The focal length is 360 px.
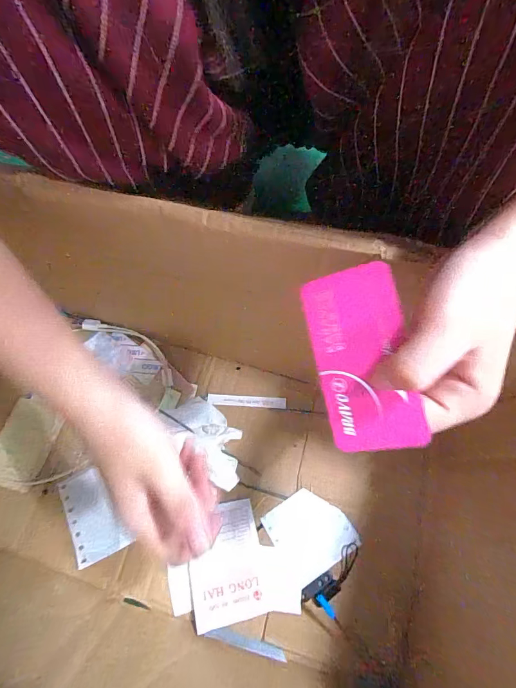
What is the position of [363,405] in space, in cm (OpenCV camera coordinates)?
(5.2, 2.9, 17.9)

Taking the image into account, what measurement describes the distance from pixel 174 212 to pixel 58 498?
32.6 cm

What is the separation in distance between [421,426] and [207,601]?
28.9cm

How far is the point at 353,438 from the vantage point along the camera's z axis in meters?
0.182

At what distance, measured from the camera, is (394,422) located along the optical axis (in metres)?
0.173

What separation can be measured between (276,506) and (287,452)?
0.054m

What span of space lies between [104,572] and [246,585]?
0.450 ft

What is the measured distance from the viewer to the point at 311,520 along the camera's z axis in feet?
1.230

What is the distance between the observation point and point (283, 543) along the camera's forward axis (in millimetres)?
368

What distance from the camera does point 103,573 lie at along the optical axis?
13.95 inches

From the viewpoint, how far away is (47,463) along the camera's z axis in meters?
0.386

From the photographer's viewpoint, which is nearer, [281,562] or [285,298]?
[281,562]

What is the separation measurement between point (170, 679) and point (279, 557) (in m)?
0.127

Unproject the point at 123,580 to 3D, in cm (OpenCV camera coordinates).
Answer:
(-12.9, 22.6, 35.2)

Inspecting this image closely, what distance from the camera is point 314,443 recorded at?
398mm

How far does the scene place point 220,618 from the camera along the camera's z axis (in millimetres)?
337

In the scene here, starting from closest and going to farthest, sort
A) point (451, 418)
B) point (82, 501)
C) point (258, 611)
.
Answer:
point (451, 418) → point (258, 611) → point (82, 501)

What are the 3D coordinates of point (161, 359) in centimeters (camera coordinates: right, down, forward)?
(-11.3, 1.7, 42.1)

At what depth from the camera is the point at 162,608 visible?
0.345 metres

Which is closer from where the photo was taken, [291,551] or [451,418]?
[451,418]

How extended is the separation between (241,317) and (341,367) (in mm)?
270

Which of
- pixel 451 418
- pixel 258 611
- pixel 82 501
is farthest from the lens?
pixel 82 501

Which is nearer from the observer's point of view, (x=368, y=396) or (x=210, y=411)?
(x=368, y=396)
